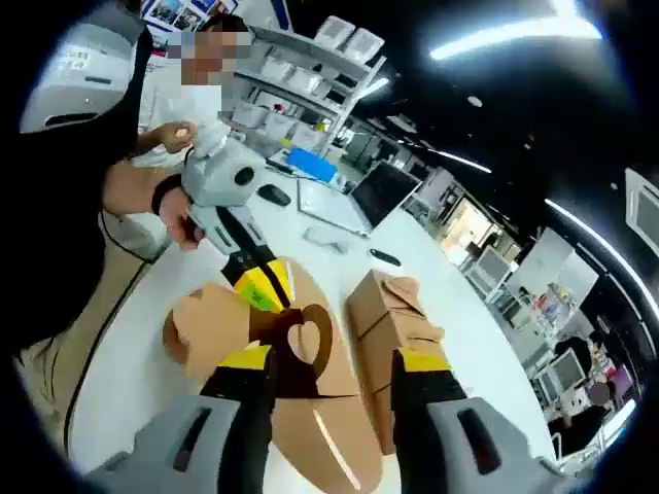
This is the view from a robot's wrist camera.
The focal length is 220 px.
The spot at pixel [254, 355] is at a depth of 9.1 cm.
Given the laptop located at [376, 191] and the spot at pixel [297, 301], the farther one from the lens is the laptop located at [376, 191].
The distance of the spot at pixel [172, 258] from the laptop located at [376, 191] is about 71.1 cm.
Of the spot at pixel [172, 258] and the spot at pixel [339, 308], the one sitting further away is the spot at pixel [339, 308].
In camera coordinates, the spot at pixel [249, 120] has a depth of 177.4 cm.
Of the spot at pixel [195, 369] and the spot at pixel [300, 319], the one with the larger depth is the spot at pixel [300, 319].
